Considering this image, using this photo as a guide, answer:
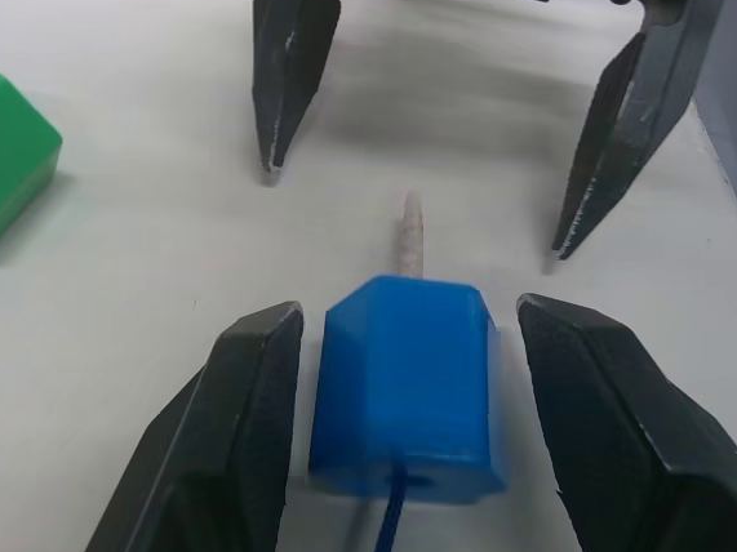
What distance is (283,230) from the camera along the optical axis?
0.123 metres

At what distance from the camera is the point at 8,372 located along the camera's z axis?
0.099 meters

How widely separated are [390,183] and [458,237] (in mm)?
23

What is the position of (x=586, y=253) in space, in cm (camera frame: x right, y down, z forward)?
(5.7, -0.6, 13.2)

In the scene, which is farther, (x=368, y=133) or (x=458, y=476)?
(x=368, y=133)

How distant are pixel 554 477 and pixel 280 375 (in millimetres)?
54

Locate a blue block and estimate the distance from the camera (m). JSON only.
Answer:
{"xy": [405, 384], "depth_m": 0.077}

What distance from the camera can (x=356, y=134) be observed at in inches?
5.65

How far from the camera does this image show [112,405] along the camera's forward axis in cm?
9.7

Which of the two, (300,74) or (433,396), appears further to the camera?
(300,74)

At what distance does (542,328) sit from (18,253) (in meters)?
0.113

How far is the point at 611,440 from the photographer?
64 mm

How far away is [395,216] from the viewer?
12.8 cm

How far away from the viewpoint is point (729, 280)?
0.435 feet

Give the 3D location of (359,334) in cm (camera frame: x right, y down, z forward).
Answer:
(-0.2, 1.0, 8.3)

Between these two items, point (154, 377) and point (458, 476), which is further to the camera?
point (154, 377)

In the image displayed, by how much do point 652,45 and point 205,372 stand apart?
0.110 meters

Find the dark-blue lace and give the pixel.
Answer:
(393, 528)

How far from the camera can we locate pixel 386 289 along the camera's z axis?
0.280 ft
